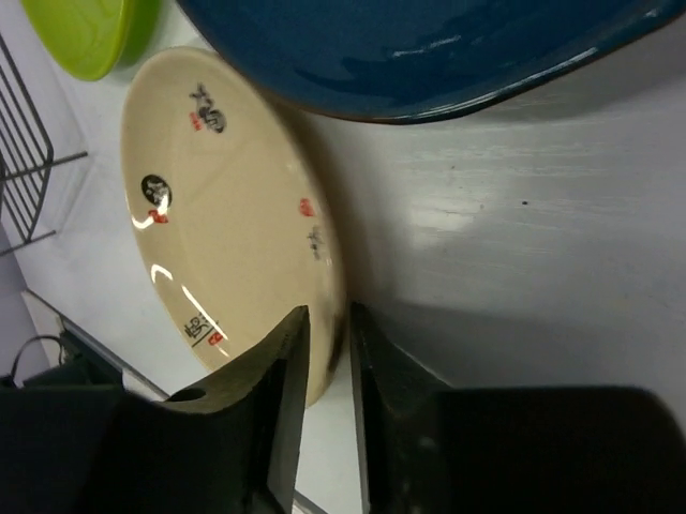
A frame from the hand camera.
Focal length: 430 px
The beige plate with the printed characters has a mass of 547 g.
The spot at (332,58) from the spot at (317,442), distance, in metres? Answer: The distance is about 0.169 m.
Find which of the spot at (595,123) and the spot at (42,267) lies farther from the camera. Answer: The spot at (42,267) is the farther one.
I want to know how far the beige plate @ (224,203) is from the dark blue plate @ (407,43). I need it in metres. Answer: Just about 0.114 m.
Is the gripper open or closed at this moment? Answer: The gripper is nearly closed, with only a narrow gap between its fingers.
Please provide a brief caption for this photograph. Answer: Gripper at a beige plate's rim
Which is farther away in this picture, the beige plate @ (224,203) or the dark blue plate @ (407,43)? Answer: The beige plate is further.
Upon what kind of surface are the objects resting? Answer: The objects are resting on a smooth, pale surface with a few dark specks.
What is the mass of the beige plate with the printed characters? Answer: The mass of the beige plate is 547 g.
